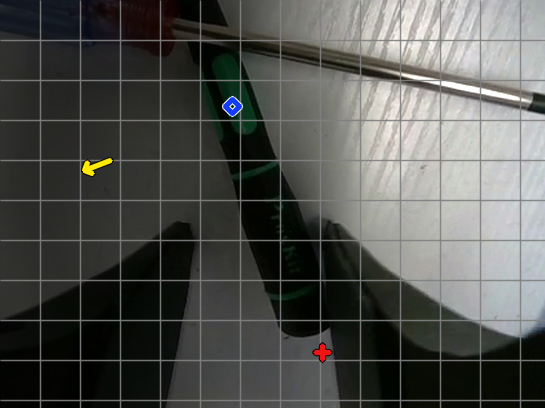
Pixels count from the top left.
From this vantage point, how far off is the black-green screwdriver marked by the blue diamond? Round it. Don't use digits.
thirteen centimetres
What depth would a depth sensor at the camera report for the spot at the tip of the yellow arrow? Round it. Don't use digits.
fourteen centimetres
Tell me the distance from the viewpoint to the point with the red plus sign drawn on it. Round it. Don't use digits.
sixteen centimetres
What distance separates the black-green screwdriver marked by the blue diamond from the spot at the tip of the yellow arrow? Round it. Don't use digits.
five centimetres
